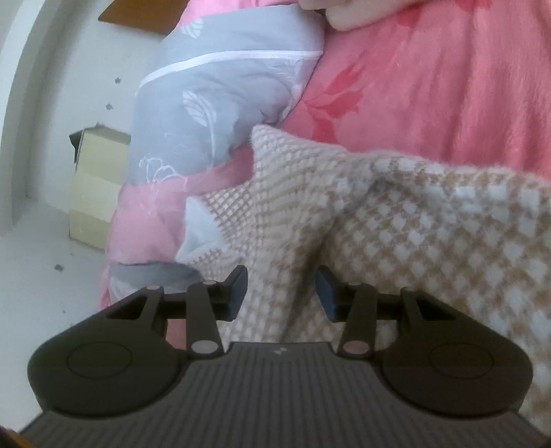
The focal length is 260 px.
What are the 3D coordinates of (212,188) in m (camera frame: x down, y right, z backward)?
(-0.039, -0.093, -0.329)

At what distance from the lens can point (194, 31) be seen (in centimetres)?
24.2

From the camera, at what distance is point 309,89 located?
34.8cm

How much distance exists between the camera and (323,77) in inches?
12.52

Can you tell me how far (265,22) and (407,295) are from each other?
1.043 ft

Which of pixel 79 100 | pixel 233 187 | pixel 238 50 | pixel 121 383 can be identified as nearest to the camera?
pixel 121 383

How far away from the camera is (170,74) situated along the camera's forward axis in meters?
0.261

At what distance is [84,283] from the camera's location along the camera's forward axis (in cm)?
163.1

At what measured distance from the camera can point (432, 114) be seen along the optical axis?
0.138m

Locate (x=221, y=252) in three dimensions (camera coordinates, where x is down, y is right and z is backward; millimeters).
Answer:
(46, -82, -336)

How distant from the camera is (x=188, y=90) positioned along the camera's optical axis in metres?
0.271

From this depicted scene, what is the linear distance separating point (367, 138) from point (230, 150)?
0.188 m

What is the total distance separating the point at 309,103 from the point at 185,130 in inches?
6.73

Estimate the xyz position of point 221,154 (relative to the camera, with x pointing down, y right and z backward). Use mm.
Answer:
(-83, -79, -319)

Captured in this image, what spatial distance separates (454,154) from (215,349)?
0.148 metres

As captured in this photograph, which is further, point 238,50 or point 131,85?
point 131,85

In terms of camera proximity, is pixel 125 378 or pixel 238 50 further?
pixel 238 50

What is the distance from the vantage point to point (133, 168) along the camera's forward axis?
12.42 inches

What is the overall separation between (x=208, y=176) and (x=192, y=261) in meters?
0.135

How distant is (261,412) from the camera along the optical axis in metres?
0.039

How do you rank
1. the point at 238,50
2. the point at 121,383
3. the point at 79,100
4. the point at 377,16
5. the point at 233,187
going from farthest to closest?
the point at 79,100 > the point at 233,187 > the point at 238,50 > the point at 377,16 > the point at 121,383

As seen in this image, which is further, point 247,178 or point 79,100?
point 79,100

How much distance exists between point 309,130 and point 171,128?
175 millimetres
